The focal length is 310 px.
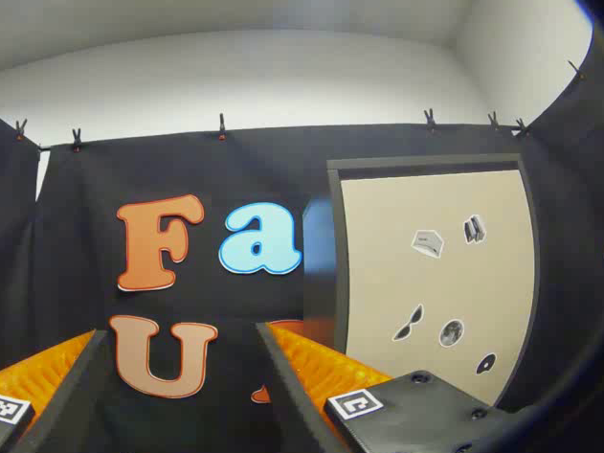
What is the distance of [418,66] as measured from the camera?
1.541 metres

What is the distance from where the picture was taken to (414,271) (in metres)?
0.371

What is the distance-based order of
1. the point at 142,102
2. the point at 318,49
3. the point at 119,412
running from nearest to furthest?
the point at 119,412 < the point at 142,102 < the point at 318,49

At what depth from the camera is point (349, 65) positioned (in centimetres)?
138.6

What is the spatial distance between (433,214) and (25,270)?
0.942 metres

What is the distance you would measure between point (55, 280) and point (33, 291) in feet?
0.296

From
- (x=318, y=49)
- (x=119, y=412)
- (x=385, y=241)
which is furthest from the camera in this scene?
(x=318, y=49)

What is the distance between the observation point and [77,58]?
1.011 m

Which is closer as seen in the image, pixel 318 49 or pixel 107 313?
pixel 107 313

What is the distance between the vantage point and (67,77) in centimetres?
99.4

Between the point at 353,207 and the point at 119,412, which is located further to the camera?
the point at 119,412

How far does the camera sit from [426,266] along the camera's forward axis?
37.4cm

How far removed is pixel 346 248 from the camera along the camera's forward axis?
1.198 ft

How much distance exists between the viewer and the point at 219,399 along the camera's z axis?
677 millimetres

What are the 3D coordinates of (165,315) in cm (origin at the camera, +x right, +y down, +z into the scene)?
(-32.3, 26.7, 69.2)

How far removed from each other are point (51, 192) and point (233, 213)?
53.3 centimetres

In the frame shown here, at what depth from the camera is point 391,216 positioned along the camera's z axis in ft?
1.256

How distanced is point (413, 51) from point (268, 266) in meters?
1.784

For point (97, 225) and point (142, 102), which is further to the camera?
point (142, 102)

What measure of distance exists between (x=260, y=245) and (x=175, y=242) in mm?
216

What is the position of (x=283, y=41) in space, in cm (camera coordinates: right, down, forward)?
(-0.5, -105.2, 132.0)

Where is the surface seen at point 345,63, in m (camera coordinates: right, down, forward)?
(0.299, -0.906, 1.380)

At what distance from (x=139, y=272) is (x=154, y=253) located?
70 millimetres
